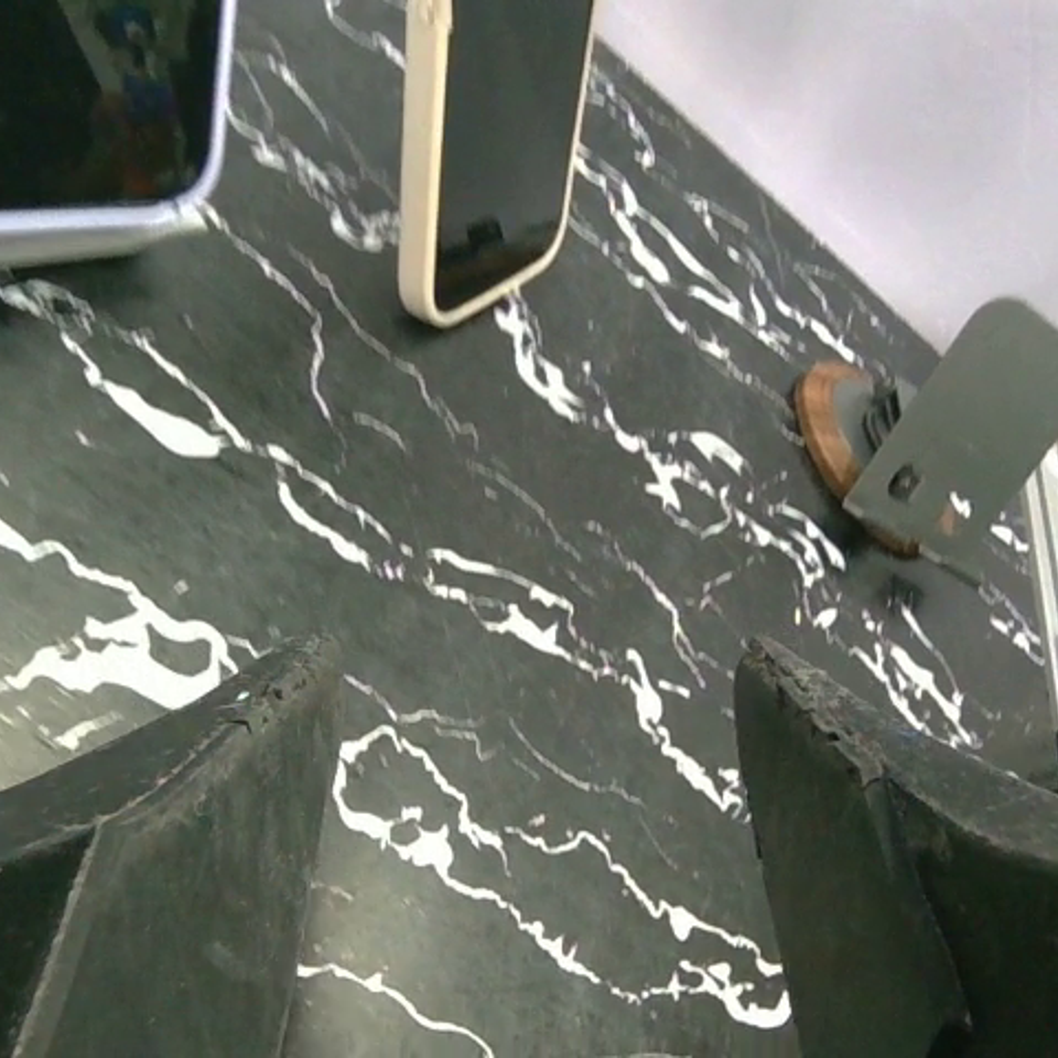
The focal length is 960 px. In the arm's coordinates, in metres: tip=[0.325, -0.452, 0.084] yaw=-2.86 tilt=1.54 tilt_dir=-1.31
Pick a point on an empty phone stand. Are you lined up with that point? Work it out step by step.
Empty phone stand: at (968, 422)
Going straight down, the gripper lands at: (339, 793)
Error right in the picture ≈ 0.210 m
Error up in the picture ≈ 0.180 m
Picture right, in the arm's axes = (cos(yaw), sin(yaw)) = (cos(-2.86), sin(-2.86)) = (-0.961, -0.278)
Picture up, in the arm's axes = (-sin(yaw), cos(yaw)) = (0.278, -0.961)
Move = error right × picture right + error up × picture up = 0.210 × (-0.961, -0.278) + 0.180 × (0.278, -0.961) = (-0.152, -0.231) m
Goal = tip + move = (0.325, -0.452) + (-0.152, -0.231) = (0.173, -0.683) m
Length of the move = √((-0.152)² + (-0.231)²) = 0.277 m
Lined up (within 0.02 m)? 0.277 ≥ 0.02, so no
